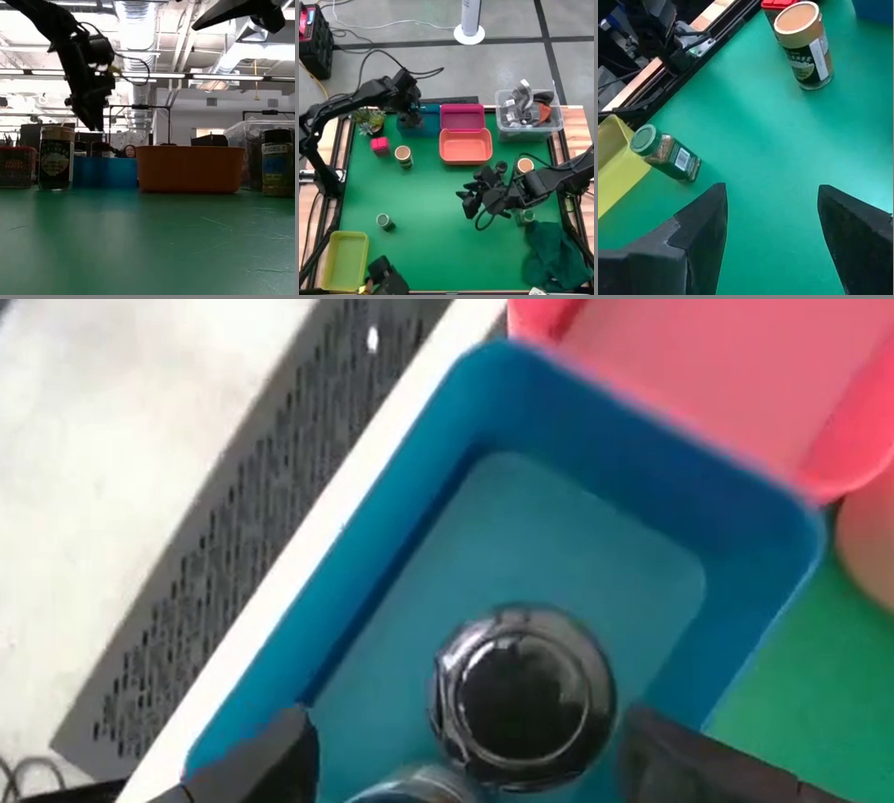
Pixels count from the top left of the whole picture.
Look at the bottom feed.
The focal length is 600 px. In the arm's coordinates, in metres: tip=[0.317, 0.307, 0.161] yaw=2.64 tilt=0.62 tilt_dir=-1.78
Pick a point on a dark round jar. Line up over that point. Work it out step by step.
Dark round jar: at (520, 695)
Where the gripper would land: (481, 746)
Gap right in the image: about 0.010 m
Gap up in the image: about 0.011 m
Image right, in the arm's axes = (cos(yaw), sin(yaw)) = (cos(2.64), sin(2.64)) = (-0.877, 0.481)
Image up, in the arm's axes = (-sin(yaw), cos(yaw)) = (-0.481, -0.877)
Move = gap right * image right + gap up * image up = 0.010 * (-0.877, 0.481) + 0.011 * (-0.481, -0.877) = (-0.014, -0.005) m
Target = tip + move = (0.317, 0.307) + (-0.014, -0.005) = (0.303, 0.302) m
Length of the move = sqrt((-0.014)^2 + (-0.005)^2) = 0.015 m
Lined up before the move (within 0.02 m)? 0.015 < 0.02, so yes
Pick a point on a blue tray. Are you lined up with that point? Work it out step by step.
Blue tray: at (625, 551)
Where the gripper would land: (481, 746)
Gap right in the image: about 0.052 m
Gap up in the image: about 0.082 m
Image right, in the arm's axes = (cos(yaw), sin(yaw)) = (cos(2.64), sin(2.64)) = (-0.877, 0.481)
Image up, in the arm's axes = (-sin(yaw), cos(yaw)) = (-0.481, -0.877)
Move = gap right * image right + gap up * image up = 0.052 * (-0.877, 0.481) + 0.082 * (-0.481, -0.877) = (-0.085, -0.047) m
Target = tip + move = (0.317, 0.307) + (-0.085, -0.047) = (0.232, 0.260) m
Length of the move = sqrt((-0.085)^2 + (-0.047)^2) = 0.097 m
Lined up (within 0.02 m)? 0.097 >= 0.02, so no
